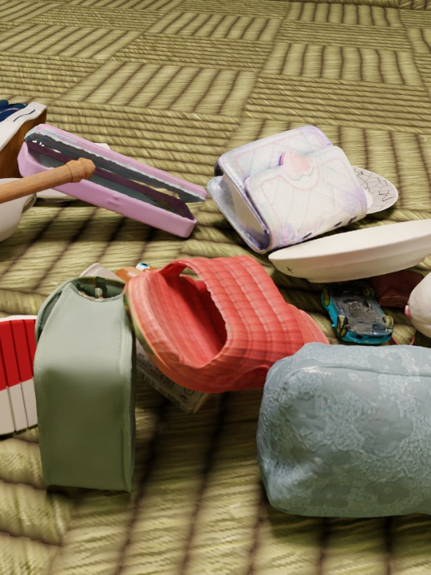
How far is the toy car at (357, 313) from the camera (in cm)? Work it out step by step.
Opposite edges: (330, 318), (392, 318)
Physical size across the view ≈ 5.8 cm
Size in pixels = 392 - 330 = 62 px
Focal length ≈ 730 px
Distance from the camera = focal length * physical size / size in pixels = 730 * 5.8 / 62 = 68.3 cm
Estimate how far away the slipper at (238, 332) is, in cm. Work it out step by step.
Opposite edges: (134, 331), (322, 332)
Physical size across the view ≈ 13.9 cm
Size in pixels = sqrt((322 - 134)^2 + (332 - 331)^2) = 188 px
Distance from the camera = focal length * physical size / size in pixels = 730 * 13.9 / 188 = 54.0 cm
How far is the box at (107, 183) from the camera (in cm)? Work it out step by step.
Opposite edges: (21, 146), (194, 217)
Physical size across the view ≈ 21.2 cm
Size in pixels = sqrt((194 - 21)^2 + (217 - 146)^2) = 187 px
Distance from the camera = focal length * physical size / size in pixels = 730 * 21.2 / 187 = 82.8 cm
